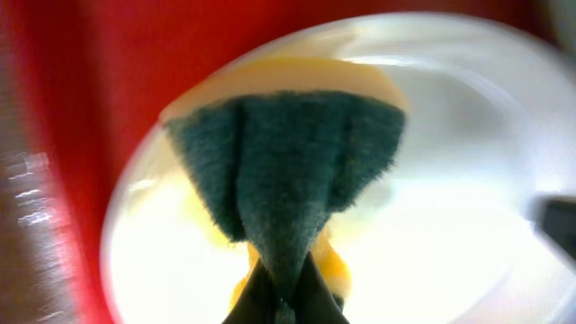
**Question:** Depth estimate for the white plate at 432,226, please.
[a] 118 millimeters [b] 221 millimeters [c] 63 millimeters
**Answer:** a

**Question:** Depth estimate for the point at 308,14, please.
[a] 45 millimeters [b] 93 millimeters
**Answer:** b

**Question:** Depth estimate for the point at 416,41, please.
[a] 53 millimeters [b] 90 millimeters
**Answer:** b

**Question:** Depth estimate for the point at 394,56, please.
[a] 27 millimeters [b] 92 millimeters [c] 50 millimeters [d] 15 millimeters
**Answer:** b

**Question:** Depth estimate for the point at 531,258, please.
[a] 135 millimeters [b] 261 millimeters
**Answer:** a

**Question:** Depth estimate for the point at 163,221, please.
[a] 159 millimeters [b] 69 millimeters [c] 105 millimeters [d] 46 millimeters
**Answer:** c

**Question:** how far is it the white plate at 432,226 to the point at 374,283
[a] 158 millimeters [b] 74 millimeters [c] 336 millimeters [d] 35 millimeters
**Answer:** d

